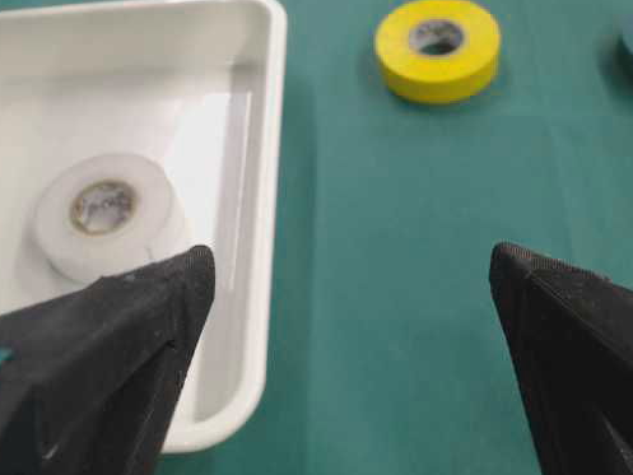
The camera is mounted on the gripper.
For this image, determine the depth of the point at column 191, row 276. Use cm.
15.2 centimeters

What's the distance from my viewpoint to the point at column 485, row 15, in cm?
49.9 centimeters

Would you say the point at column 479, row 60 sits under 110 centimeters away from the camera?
yes

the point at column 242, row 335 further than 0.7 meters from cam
no

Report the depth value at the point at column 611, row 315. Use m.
0.113 meters

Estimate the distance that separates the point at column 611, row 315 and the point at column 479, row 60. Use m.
0.389 meters

